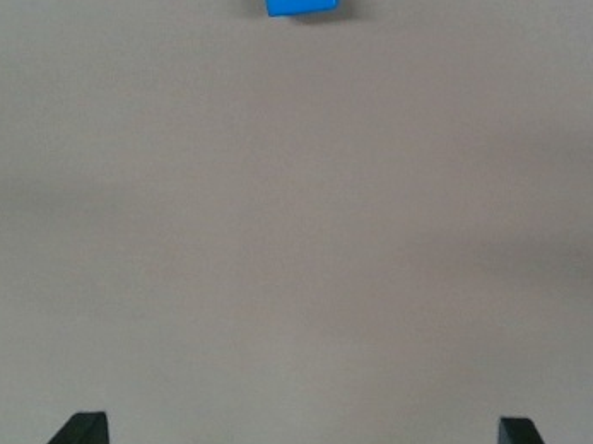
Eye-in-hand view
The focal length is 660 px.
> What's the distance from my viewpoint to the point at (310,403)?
641 mm
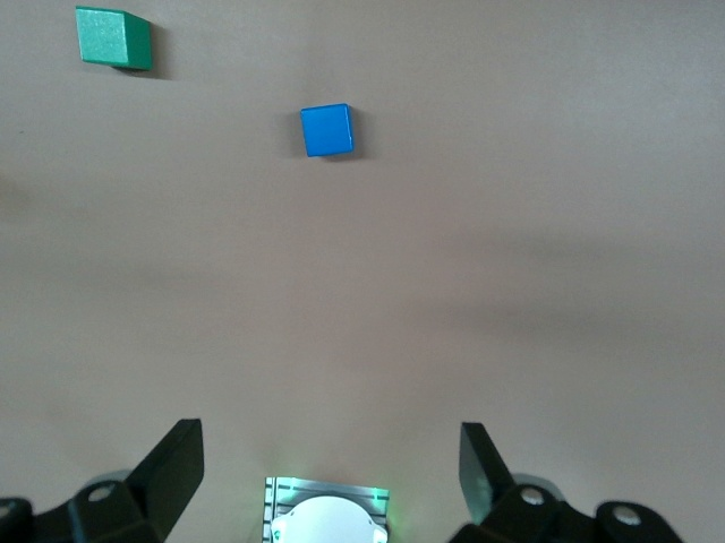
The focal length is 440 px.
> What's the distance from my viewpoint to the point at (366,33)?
472 mm
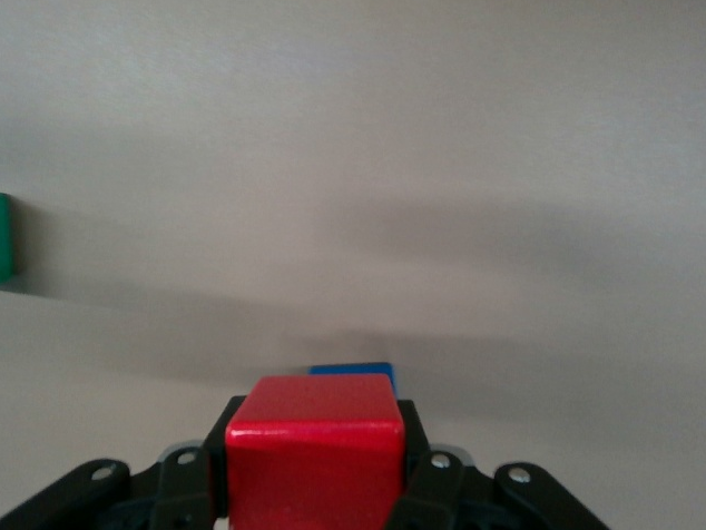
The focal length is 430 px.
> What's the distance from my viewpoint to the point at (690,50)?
208 mm
